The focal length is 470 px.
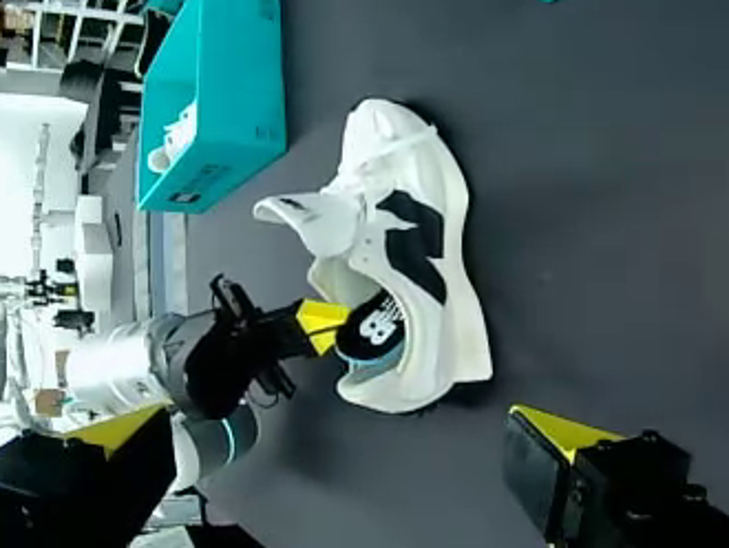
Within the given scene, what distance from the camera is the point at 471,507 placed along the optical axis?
0.390 metres

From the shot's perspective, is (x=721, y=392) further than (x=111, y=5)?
No

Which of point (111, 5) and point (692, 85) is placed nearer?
point (692, 85)

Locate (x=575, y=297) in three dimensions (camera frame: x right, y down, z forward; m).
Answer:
(0.157, 0.019, 0.320)

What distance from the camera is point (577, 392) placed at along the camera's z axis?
0.317 metres

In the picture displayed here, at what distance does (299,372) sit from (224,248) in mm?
313

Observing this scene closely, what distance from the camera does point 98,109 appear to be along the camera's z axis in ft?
10.187

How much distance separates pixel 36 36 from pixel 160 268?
4.023 m

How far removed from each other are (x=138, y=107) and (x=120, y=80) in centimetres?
31.7

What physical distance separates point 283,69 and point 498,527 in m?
0.657

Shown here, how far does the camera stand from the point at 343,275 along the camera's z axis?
36.8 cm

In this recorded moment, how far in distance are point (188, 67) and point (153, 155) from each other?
0.212 meters

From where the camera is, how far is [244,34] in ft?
2.010

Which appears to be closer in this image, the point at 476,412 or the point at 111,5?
the point at 476,412

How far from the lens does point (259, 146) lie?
24.11 inches

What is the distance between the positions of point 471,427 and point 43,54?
17.844ft

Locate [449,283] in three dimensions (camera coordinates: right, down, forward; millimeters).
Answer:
(70, 8, 377)

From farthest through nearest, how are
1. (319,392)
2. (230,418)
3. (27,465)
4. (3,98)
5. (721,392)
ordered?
(3,98)
(319,392)
(230,418)
(721,392)
(27,465)

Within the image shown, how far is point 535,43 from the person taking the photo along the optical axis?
330 millimetres

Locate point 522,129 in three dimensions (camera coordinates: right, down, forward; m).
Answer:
(0.130, -0.116, 0.349)

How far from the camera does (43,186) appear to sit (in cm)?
342.4

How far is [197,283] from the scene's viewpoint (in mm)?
938

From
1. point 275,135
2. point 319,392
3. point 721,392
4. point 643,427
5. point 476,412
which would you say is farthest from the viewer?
point 275,135
